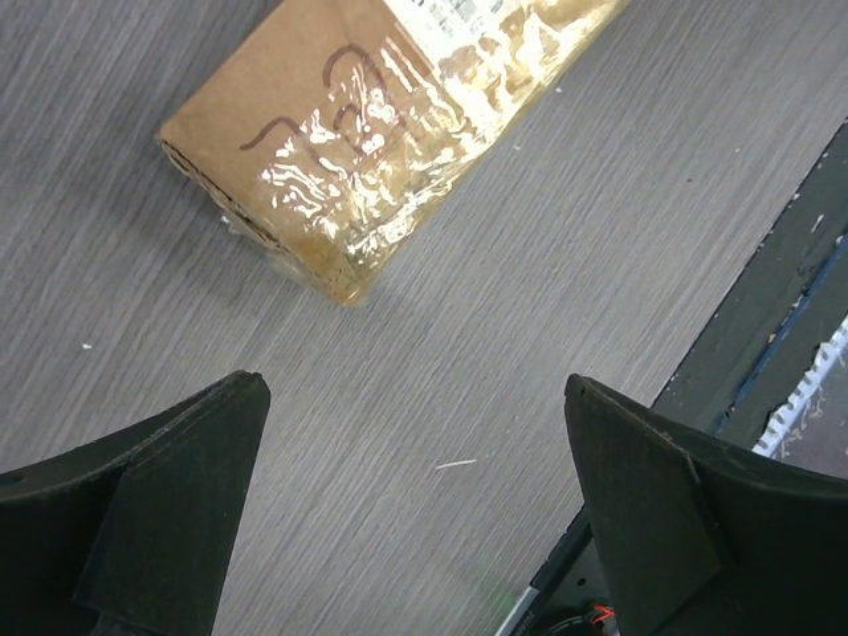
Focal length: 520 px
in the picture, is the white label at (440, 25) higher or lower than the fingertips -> Higher.
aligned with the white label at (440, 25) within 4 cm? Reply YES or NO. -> NO.
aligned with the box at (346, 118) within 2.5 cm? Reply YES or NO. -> NO.
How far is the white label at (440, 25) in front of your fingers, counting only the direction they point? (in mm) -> Roughly 87 mm.
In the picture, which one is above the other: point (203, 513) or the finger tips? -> The finger tips.
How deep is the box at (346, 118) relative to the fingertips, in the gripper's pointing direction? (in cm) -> Roughly 6.3 cm.
